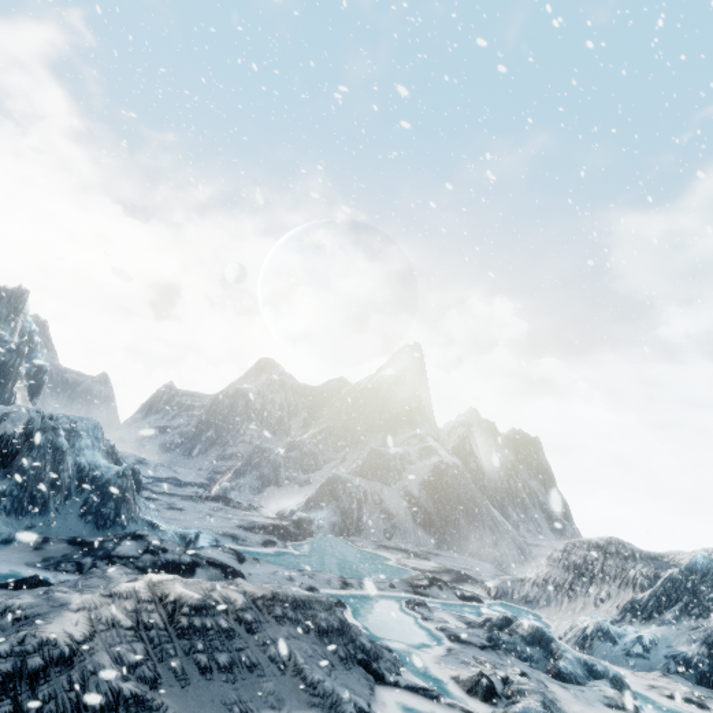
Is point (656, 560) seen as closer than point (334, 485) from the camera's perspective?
Yes

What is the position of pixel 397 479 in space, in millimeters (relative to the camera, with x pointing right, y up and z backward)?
(4919, -15362, -56025)

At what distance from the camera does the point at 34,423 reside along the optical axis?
19810mm

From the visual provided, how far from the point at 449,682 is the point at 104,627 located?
9.97 m

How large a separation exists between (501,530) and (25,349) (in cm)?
5295

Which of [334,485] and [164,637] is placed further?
[334,485]

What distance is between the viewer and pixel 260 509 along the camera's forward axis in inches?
1904

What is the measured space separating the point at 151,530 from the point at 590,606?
2542cm

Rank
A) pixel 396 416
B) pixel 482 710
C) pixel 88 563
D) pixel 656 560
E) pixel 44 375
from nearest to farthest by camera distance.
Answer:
1. pixel 482 710
2. pixel 88 563
3. pixel 656 560
4. pixel 44 375
5. pixel 396 416

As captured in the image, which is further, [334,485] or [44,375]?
[334,485]

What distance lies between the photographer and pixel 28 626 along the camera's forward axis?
8210mm

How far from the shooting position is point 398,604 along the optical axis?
22322 millimetres

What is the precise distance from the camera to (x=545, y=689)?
1446cm

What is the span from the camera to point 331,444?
7051cm

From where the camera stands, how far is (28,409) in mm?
19698

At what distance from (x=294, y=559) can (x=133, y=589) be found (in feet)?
63.3

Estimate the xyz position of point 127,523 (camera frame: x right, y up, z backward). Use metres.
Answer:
(-10.81, -7.86, -20.36)

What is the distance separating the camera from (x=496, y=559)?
161ft

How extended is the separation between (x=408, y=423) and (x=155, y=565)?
183 ft

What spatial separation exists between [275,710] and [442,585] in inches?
762

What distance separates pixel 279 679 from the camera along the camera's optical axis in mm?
10285

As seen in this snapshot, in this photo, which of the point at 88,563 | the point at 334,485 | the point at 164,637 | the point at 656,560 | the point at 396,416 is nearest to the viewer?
the point at 164,637

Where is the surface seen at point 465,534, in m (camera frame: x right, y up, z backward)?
(11.99, -19.78, -50.74)
